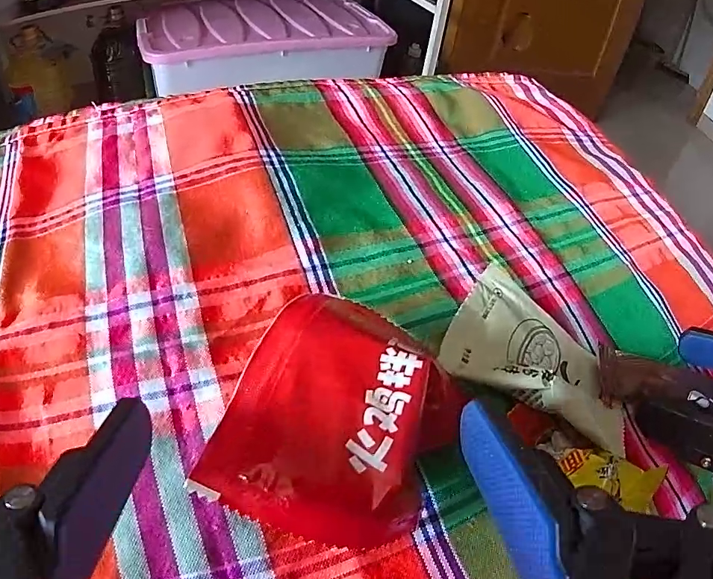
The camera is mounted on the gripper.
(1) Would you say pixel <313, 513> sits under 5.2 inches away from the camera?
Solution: yep
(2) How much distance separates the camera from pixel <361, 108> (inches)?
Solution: approximately 10.0 inches
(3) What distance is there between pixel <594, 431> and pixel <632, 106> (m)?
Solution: approximately 2.277 metres
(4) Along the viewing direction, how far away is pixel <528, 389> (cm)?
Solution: approximately 13.7 centimetres
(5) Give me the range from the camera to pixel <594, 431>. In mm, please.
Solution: approximately 128 millimetres
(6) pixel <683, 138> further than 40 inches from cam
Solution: yep
